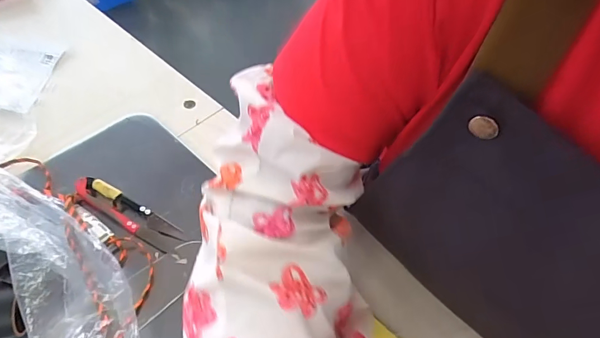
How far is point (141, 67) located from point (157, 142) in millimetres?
118

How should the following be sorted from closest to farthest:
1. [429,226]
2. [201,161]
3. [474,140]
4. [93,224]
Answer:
[474,140]
[429,226]
[93,224]
[201,161]

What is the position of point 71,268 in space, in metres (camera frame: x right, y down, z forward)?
(-0.157, 0.069, 0.274)

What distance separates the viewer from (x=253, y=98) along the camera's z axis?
22.5 centimetres

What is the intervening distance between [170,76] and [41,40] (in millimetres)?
159

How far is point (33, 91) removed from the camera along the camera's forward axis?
1.311 feet

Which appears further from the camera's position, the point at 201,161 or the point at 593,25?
the point at 201,161

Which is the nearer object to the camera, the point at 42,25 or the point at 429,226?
the point at 429,226

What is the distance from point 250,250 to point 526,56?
15.9 cm

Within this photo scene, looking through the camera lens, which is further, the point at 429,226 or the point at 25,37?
the point at 25,37

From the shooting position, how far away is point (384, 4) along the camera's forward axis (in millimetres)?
179

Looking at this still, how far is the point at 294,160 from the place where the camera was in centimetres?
21.2

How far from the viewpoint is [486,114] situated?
16.7cm

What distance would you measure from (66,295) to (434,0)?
282mm

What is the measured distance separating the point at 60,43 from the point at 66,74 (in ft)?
0.16

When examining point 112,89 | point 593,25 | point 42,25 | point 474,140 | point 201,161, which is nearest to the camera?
point 593,25

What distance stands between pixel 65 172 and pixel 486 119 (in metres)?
0.33

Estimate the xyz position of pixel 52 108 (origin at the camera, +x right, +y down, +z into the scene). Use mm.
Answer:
(-244, -60, 393)

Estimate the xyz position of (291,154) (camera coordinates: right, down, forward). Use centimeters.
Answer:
(-0.4, -0.8, 21.2)

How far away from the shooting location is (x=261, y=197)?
0.23 meters

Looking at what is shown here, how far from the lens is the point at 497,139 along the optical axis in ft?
0.56

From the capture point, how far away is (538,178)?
17.1 centimetres

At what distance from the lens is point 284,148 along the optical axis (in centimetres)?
21.1
